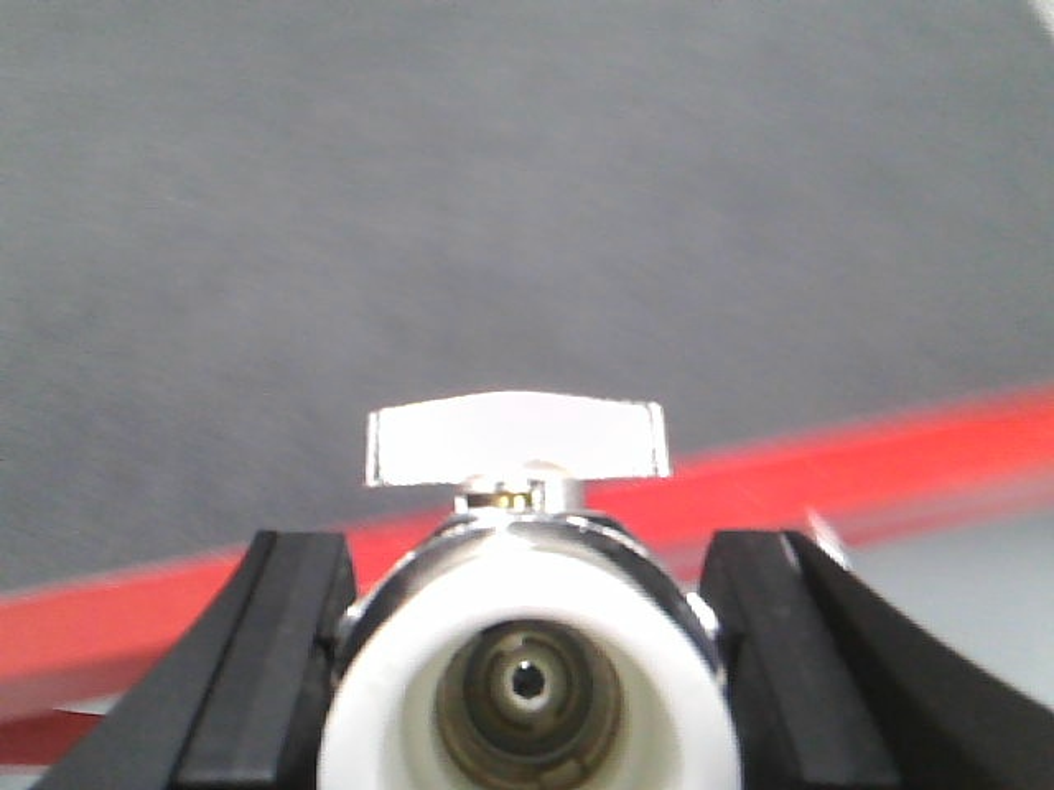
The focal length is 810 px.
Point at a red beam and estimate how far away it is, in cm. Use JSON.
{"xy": [857, 461], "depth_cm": 34.9}
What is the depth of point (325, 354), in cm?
41.1
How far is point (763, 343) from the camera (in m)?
0.421
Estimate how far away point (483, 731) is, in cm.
10.7
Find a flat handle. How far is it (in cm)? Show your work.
Position in the image: (516, 436)
Endpoints: (514, 393), (517, 472)
Size in pixels = sqrt((517 - 514)^2 + (472 - 393)^2) = 79 px
Real size ≈ 1.2 cm
Depth = focal length * real size / size in pixels = 810 * 1.2 / 79 = 12.3 cm
